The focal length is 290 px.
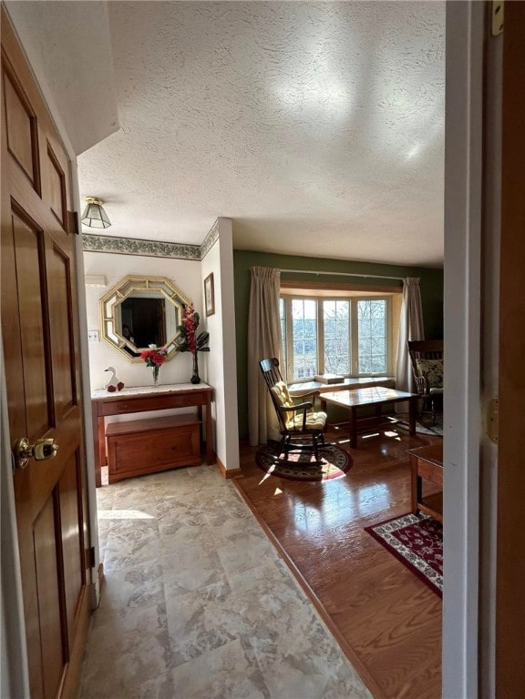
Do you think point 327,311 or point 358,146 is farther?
point 327,311

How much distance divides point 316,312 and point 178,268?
6.99ft

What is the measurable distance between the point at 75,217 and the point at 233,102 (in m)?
0.89

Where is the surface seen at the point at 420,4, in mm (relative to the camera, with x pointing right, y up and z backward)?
(501, 1096, -907)

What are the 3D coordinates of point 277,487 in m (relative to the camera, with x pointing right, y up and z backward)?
(0.13, -1.19, -2.47)

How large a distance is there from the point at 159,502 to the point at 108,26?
8.72 ft

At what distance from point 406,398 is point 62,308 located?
3.62 metres

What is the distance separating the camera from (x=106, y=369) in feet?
9.78

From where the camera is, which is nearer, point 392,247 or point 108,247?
point 108,247

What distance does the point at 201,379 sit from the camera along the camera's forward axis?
335 cm

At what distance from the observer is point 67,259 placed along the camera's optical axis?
1.20 m

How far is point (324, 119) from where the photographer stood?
138cm

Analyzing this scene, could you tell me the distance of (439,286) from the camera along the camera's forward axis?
16.3 feet

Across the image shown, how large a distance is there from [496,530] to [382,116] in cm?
169

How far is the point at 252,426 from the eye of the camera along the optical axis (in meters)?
3.44

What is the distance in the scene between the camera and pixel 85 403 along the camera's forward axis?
1.41 meters

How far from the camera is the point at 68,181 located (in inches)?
50.2

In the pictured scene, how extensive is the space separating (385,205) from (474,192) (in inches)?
83.6

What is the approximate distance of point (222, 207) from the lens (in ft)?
7.64

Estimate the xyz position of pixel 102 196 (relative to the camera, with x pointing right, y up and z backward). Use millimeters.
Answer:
(-1176, 1129, -2105)

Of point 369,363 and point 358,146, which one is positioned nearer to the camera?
point 358,146

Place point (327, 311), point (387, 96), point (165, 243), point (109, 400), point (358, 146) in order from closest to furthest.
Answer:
point (387, 96), point (358, 146), point (109, 400), point (165, 243), point (327, 311)

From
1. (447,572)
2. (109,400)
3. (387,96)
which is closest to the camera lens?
(447,572)
